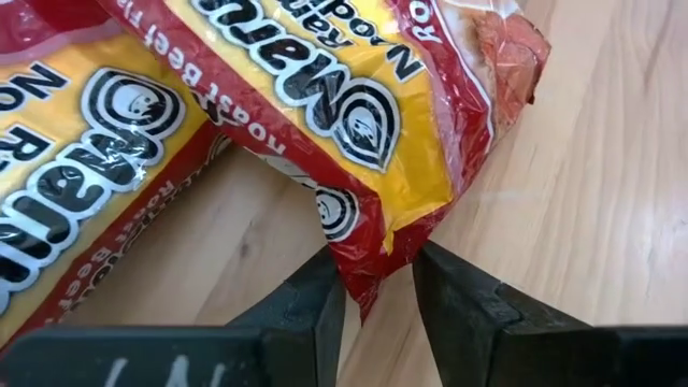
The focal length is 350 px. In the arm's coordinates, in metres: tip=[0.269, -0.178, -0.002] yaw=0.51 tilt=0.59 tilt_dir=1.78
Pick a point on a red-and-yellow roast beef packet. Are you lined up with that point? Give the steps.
Red-and-yellow roast beef packet: at (355, 108)
Where the gripper would land: (378, 257)
Offset right in the image ≈ -0.014 m
Offset up in the image ≈ 0.032 m
Image right, in the arm's axes = (cos(yaw), sin(yaw)) = (cos(0.51), sin(0.51)) = (0.873, 0.488)
Image up, in the arm's axes = (-sin(yaw), cos(yaw)) = (-0.488, 0.873)
Move = offset right × image right + offset up × image up = -0.014 × (0.873, 0.488) + 0.032 × (-0.488, 0.873) = (-0.028, 0.021) m
Target = tip + move = (0.269, -0.178) + (-0.028, 0.021) = (0.241, -0.157) m
Length of the move = √((-0.028)² + 0.021²) = 0.035 m
Lined up (within 0.02 m)? 0.035 ≥ 0.02, so no
